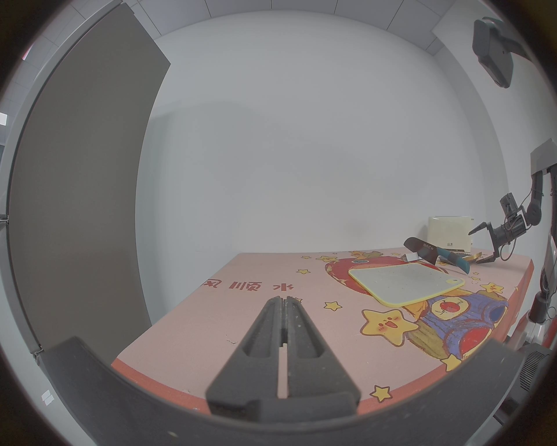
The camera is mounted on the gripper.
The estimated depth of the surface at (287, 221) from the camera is 25.5 inches.
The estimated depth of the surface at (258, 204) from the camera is 25.4 inches.
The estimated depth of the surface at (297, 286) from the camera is 12.2 inches.
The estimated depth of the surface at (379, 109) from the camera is 24.7 inches.
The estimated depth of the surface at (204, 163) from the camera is 25.2 inches.
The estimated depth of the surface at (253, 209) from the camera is 25.4 inches.
